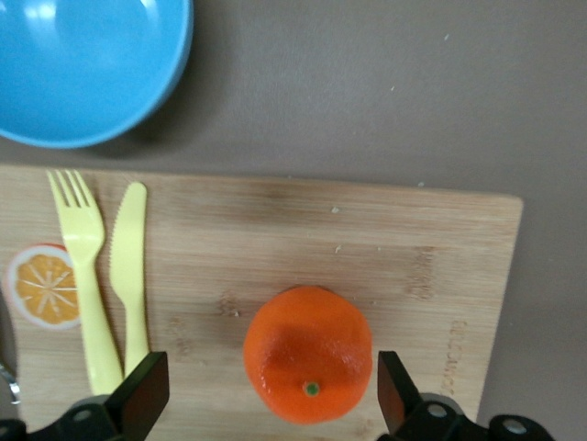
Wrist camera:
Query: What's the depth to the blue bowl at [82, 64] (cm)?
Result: 19.6 cm.
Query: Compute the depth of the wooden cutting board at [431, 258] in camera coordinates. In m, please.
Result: 0.224 m.
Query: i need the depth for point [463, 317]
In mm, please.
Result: 234 mm.
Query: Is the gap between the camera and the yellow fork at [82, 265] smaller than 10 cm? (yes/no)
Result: No.
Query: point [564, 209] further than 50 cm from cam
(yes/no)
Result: No.
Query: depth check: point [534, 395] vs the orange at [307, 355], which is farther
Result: Point [534, 395].
